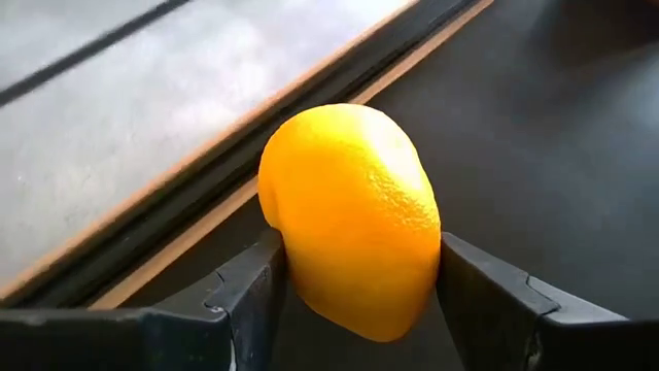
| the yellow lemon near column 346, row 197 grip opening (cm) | 5 |
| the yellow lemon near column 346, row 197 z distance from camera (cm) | 9 |
